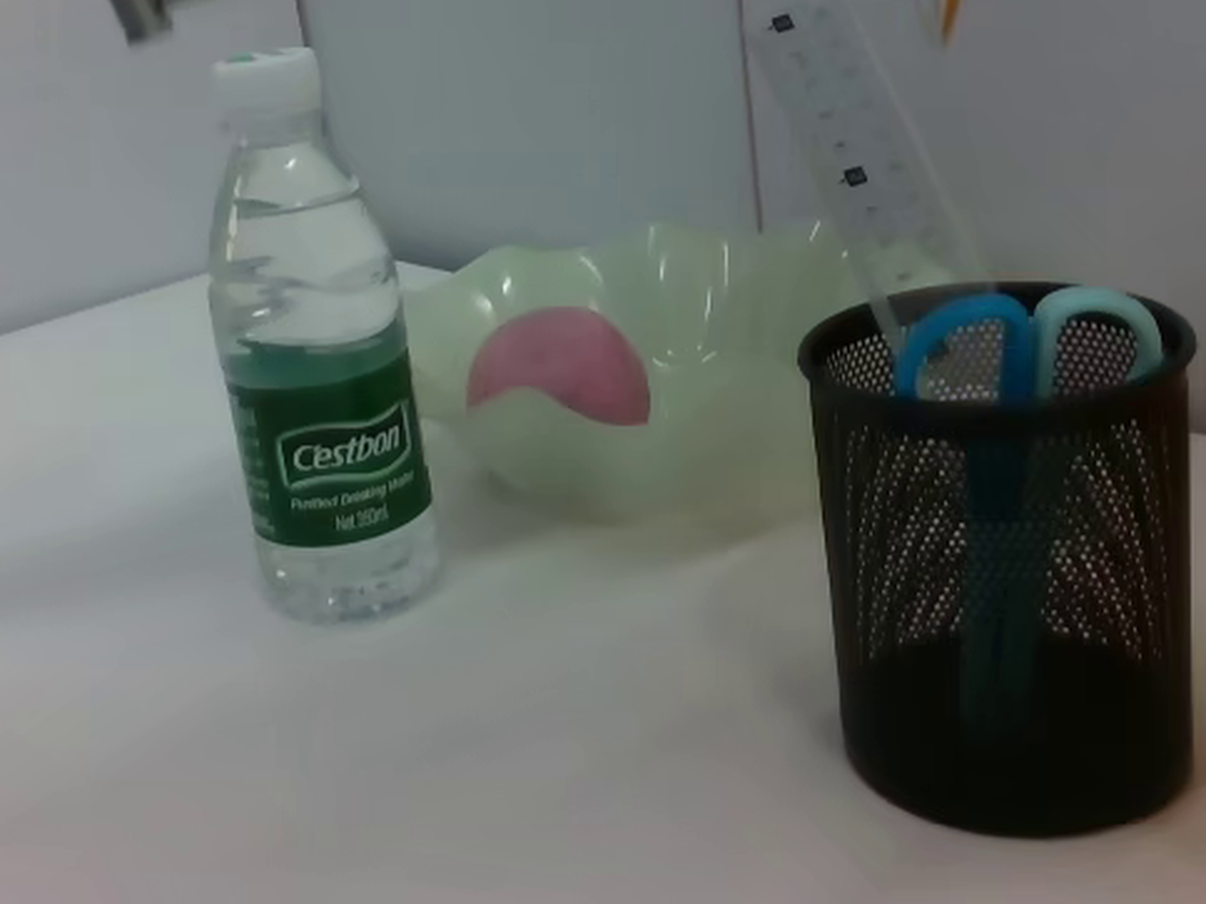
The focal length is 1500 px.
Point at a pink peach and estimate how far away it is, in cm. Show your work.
Pixel: (559, 369)
Opposite edges: (479, 351), (643, 372)
Apparent size = √((643 − 479)² + (372 − 351)²) = 165 px
Real size ≈ 6.0 cm
Depth = focal length × real size ÷ apparent size = 1500 × 6.0 ÷ 165 = 54.5 cm
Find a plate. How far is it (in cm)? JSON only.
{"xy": [708, 292], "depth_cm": 64.9}
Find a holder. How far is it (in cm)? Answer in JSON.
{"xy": [1007, 556], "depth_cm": 31.7}
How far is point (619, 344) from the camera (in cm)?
54.9
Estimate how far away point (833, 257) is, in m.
0.61
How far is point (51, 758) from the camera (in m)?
0.43
